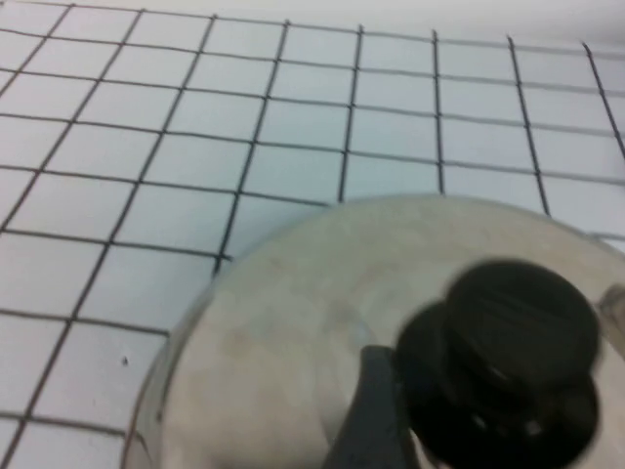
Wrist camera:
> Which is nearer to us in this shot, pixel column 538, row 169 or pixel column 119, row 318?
pixel column 119, row 318
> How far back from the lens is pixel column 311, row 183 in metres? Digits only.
0.325
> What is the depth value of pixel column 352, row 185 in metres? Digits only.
0.327
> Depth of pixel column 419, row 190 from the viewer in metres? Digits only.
0.326
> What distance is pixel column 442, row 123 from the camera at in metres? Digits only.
0.374
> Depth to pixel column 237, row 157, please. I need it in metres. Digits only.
0.337
